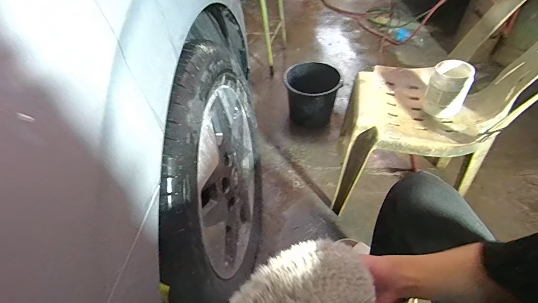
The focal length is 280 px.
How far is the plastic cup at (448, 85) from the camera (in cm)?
79.1
